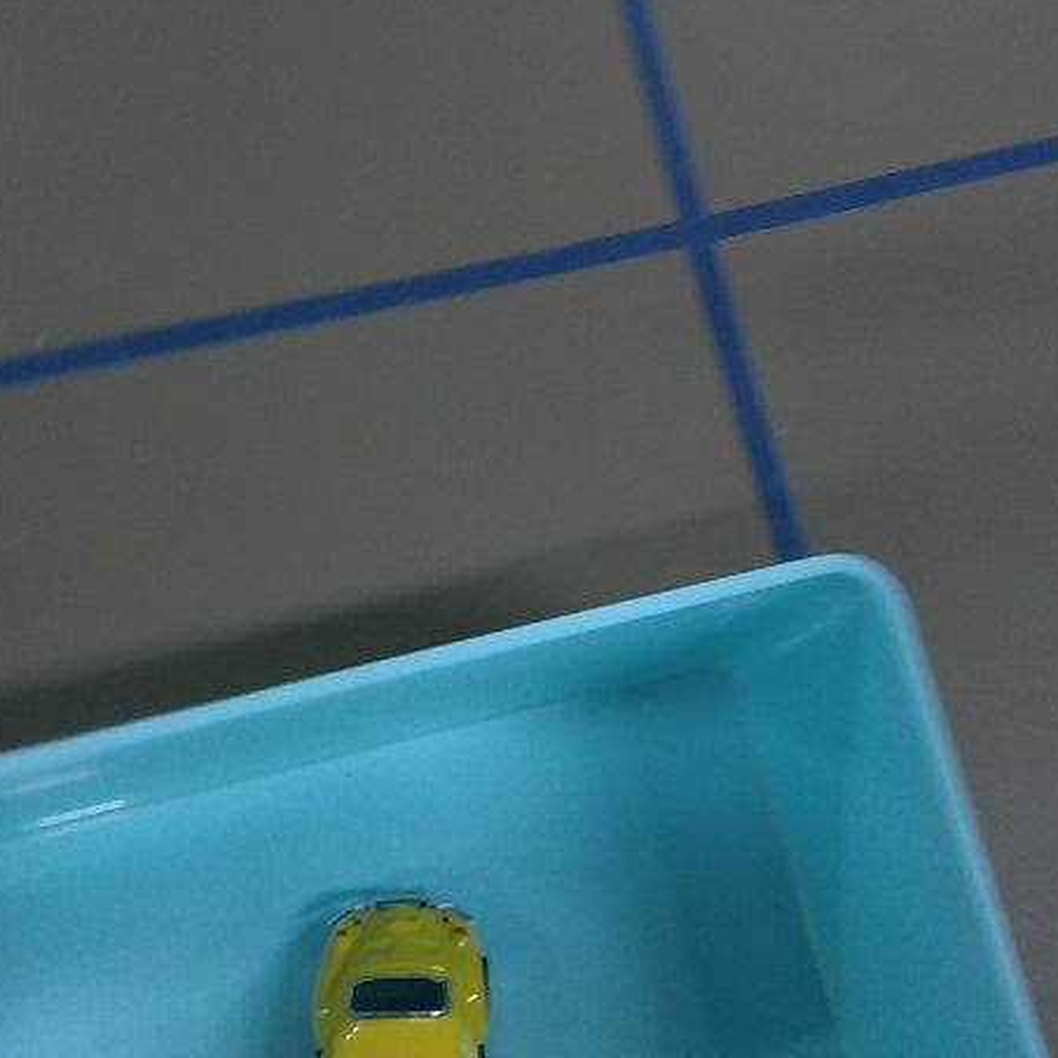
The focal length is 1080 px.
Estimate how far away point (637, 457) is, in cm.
39.6
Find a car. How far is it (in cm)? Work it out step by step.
Pixel: (401, 986)
Edges: (319, 978), (485, 978)
Apparent span = 485 − 319 = 166 px
Physical span ≈ 5.0 cm
Depth = focal length × physical span / apparent span = 1080 × 5.0 / 166 = 32.5 cm
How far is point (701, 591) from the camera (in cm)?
28.1
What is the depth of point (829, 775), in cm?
33.3
